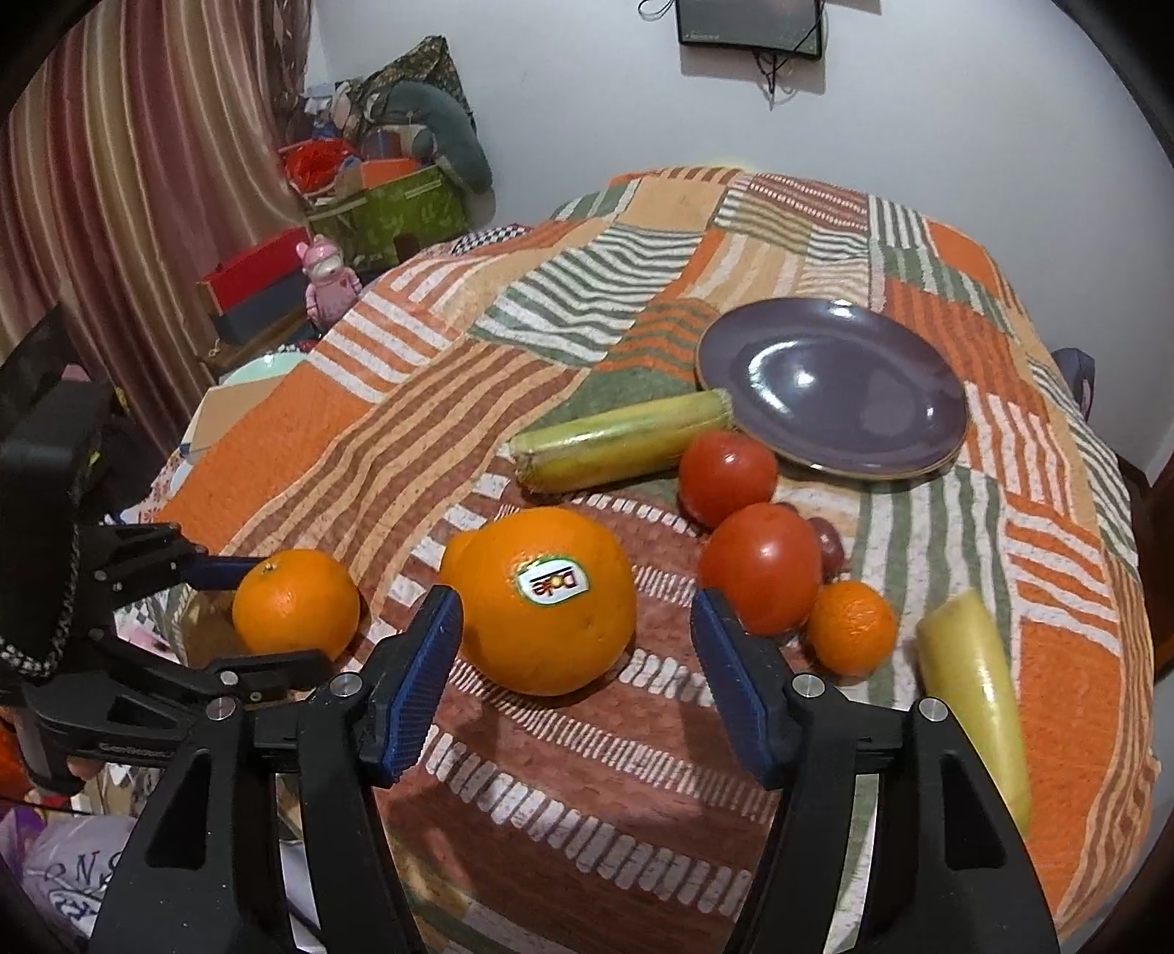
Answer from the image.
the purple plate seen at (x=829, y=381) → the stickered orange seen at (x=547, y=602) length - 25.1 centimeters.
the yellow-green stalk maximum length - 11.0 centimeters.
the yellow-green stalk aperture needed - 3.6 centimeters.
